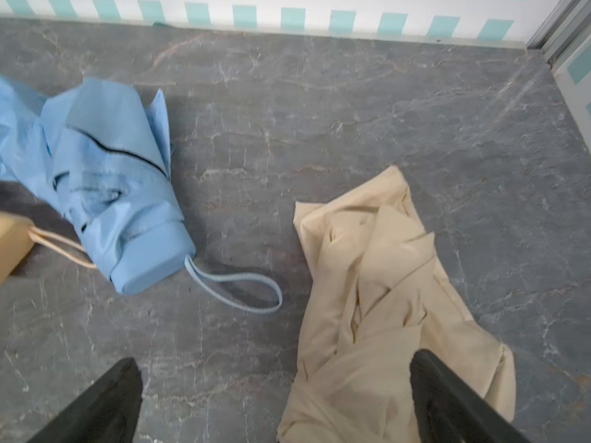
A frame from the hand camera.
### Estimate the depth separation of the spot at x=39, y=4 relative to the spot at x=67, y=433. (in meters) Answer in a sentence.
The depth gap between the spot at x=67, y=433 and the farther spot at x=39, y=4 is 0.281m.

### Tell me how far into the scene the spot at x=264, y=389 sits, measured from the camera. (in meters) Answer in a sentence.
The estimated depth of the spot at x=264, y=389 from the camera is 0.174m.

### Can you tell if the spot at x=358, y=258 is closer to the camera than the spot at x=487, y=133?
yes

